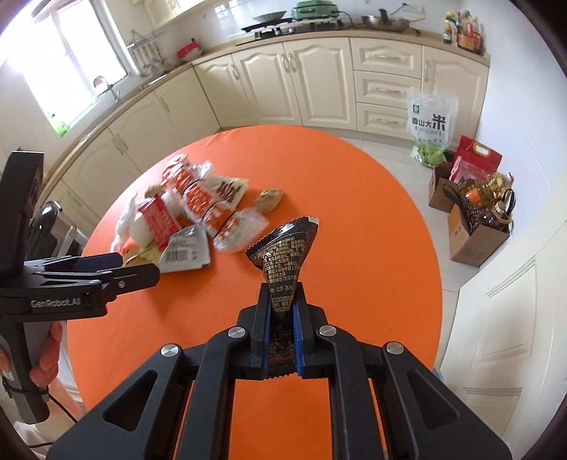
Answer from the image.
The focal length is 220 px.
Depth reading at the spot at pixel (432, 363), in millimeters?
118 mm.
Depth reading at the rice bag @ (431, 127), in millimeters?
945 mm.
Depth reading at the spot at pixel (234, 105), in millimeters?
1672 mm.
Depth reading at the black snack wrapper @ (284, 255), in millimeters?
114 mm.
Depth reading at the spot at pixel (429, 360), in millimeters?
120 mm.
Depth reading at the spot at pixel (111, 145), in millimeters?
1055 mm.
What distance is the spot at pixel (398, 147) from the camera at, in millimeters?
1298 mm.
